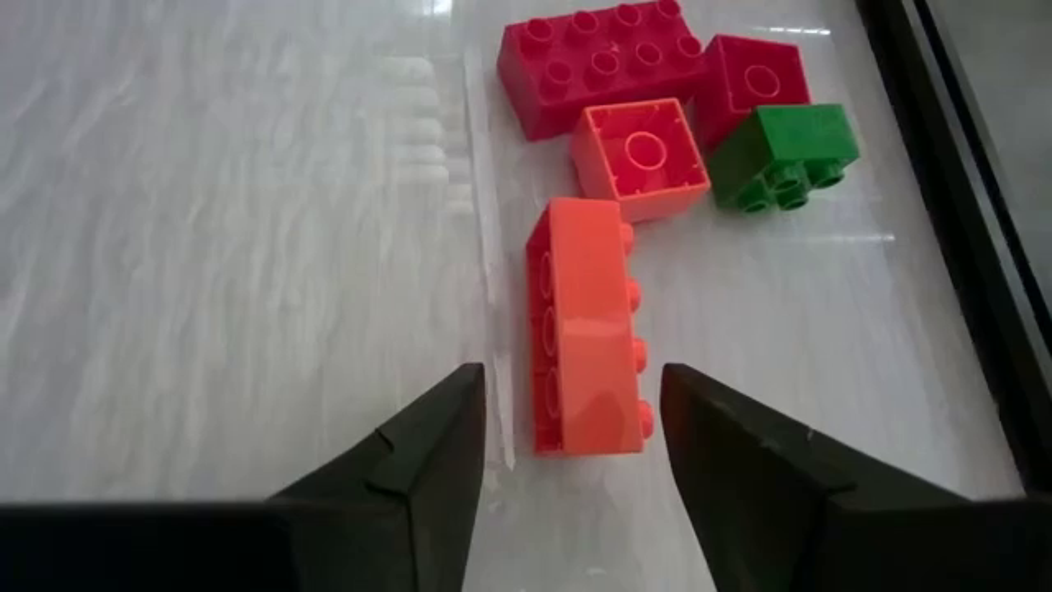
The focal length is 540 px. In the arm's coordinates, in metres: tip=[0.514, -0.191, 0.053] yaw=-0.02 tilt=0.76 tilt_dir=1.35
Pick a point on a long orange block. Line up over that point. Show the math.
Long orange block: pixel (585, 336)
Where the gripper would land: (540, 415)
Error right in the picture ≈ 0.009 m
Error up in the picture ≈ 0.018 m
Picture right, in the arm's axes = (cos(yaw), sin(yaw)) = (cos(-0.02), sin(-0.02)) = (1.000, -0.020)
Picture up, in the arm's axes = (-sin(yaw), cos(yaw)) = (0.020, 1.000)
Move = error right × picture right + error up × picture up = 0.009 × (1.000, -0.020) + 0.018 × (0.020, 1.000) = (0.009, 0.018) m
New position = tip + move = (0.514, -0.191) + (0.009, 0.018) = (0.523, -0.173) m
Length of the move = √(0.009² + 0.018²) = 0.02012 m
Lined up before the move (within 0.02 m)? 0.02012 ≥ 0.02, so no
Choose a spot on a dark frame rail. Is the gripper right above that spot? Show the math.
Dark frame rail: pixel (964, 181)
Where the gripper would land: (540, 415)
Error right in the picture ≈ 0.169 m
Error up in the picture ≈ 0.096 m
Picture right, in the arm's axes = (cos(yaw), sin(yaw)) = (cos(-0.02), sin(-0.02)) = (1.000, -0.020)
Picture up, in the arm's axes = (-sin(yaw), cos(yaw)) = (0.020, 1.000)
Move = error right × picture right + error up × picture up = 0.169 × (1.000, -0.020) + 0.096 × (0.020, 1.000) = (0.171, 0.093) m
New position = tip + move = (0.514, -0.191) + (0.171, 0.093) = (0.685, -0.098) m
Length of the move = √(0.171² + 0.093²) = 0.195 m
Lined up (within 0.02 m)? 0.195 ≥ 0.02, so no
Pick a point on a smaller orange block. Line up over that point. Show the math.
Smaller orange block: pixel (646, 157)
Where the gripper would land: (540, 415)
Error right in the picture ≈ 0.033 m
Error up in the picture ≈ 0.081 m
Picture right, in the arm's axes = (cos(yaw), sin(yaw)) = (cos(-0.02), sin(-0.02)) = (1.000, -0.020)
Picture up, in the arm's axes = (-sin(yaw), cos(yaw)) = (0.020, 1.000)
Move = error right × picture right + error up × picture up = 0.033 × (1.000, -0.020) + 0.081 × (0.020, 1.000) = (0.035, 0.080) m
New position = tip + move = (0.514, -0.191) + (0.035, 0.080) = (0.549, -0.111) m
Length of the move = √(0.035² + 0.080²) = 0.087 m
Lined up before the move (within 0.02 m)? 0.087 ≥ 0.02, so no
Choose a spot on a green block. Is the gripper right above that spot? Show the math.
Green block: pixel (786, 157)
Where the gripper would land: (540, 415)
Error right in the picture ≈ 0.073 m
Error up in the picture ≈ 0.078 m
Picture right, in the arm's axes = (cos(yaw), sin(yaw)) = (cos(-0.02), sin(-0.02)) = (1.000, -0.020)
Picture up, in the arm's axes = (-sin(yaw), cos(yaw)) = (0.020, 1.000)
Move = error right × picture right + error up × picture up = 0.073 × (1.000, -0.020) + 0.078 × (0.020, 1.000) = (0.075, 0.077) m
New position = tip + move = (0.514, -0.191) + (0.075, 0.077) = (0.589, -0.114) m
Length of the move = √(0.075² + 0.077²) = 0.107 m
Lined up (within 0.02 m)? 0.107 ≥ 0.02, so no
